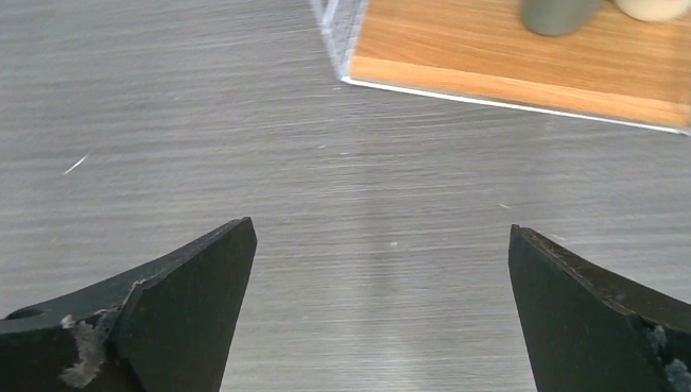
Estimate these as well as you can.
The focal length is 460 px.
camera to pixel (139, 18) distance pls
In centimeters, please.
48.6
